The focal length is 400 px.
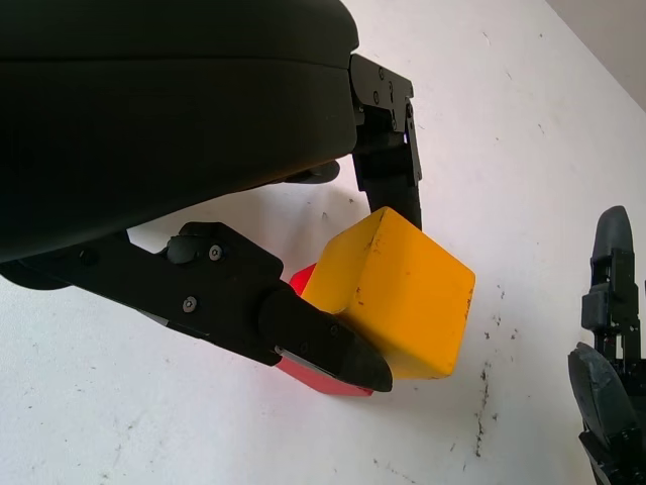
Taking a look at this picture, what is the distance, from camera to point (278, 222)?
0.242 metres

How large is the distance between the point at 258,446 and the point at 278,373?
37 mm

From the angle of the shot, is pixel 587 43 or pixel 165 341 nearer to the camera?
pixel 165 341

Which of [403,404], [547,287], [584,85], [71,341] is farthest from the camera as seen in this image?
[584,85]

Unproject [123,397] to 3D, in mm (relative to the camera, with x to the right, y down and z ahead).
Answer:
(-92, 74, 182)

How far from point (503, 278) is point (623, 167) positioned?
0.293m

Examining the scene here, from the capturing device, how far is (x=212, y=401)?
0.199 meters

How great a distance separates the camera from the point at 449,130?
34.5 cm

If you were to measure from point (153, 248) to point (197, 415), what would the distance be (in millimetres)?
85

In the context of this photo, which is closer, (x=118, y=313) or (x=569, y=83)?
(x=118, y=313)

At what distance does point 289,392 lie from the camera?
0.713ft

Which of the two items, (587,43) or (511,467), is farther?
(587,43)

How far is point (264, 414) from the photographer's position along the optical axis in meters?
0.208

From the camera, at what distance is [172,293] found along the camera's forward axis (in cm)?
8.3

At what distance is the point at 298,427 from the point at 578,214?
0.362 m

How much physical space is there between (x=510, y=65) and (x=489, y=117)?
0.304 feet

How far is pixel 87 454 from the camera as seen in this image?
171mm

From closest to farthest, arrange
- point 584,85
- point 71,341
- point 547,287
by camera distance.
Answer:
point 71,341 → point 547,287 → point 584,85

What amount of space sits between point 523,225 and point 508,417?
0.546 feet

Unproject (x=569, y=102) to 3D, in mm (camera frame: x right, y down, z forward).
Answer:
(289, -159, 459)

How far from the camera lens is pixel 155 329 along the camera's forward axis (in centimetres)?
19.6

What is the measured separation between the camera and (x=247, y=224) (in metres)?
0.231

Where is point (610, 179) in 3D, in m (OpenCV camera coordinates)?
(0.334, -0.069, 0.456)
